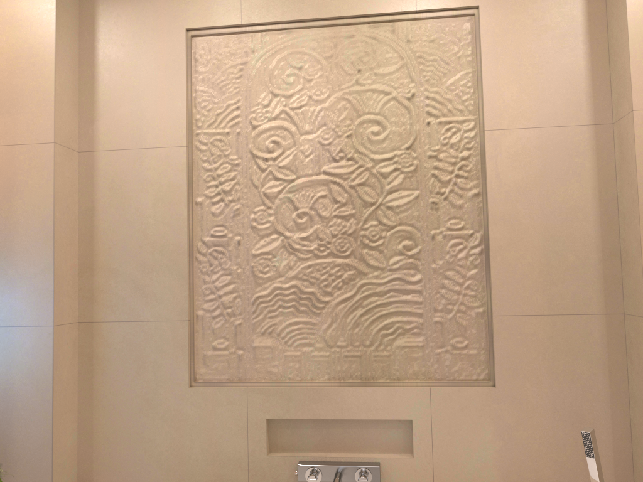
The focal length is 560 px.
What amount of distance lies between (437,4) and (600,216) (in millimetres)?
929

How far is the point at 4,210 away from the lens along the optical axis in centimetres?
196

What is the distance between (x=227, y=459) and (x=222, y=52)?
148 centimetres

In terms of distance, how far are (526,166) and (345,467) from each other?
119 cm

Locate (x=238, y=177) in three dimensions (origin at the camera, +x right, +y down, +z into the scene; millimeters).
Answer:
(-307, -235, 2054)

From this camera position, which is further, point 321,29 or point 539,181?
point 321,29

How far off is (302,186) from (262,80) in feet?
1.41

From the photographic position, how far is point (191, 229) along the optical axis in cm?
205

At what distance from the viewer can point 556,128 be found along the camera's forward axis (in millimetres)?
1903

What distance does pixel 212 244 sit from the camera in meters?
2.05

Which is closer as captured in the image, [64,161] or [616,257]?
[616,257]

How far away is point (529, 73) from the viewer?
6.31 feet

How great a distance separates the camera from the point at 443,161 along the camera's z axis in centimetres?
197

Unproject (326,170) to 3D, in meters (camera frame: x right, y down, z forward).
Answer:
(0.02, -0.26, 2.01)

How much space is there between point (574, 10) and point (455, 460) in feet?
5.22

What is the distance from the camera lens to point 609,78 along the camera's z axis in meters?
1.89

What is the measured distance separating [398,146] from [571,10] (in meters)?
0.75

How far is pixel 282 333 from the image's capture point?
1999mm

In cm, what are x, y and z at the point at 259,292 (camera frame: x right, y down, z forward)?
(-22, 19, 202)

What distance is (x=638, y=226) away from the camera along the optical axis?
1720 mm
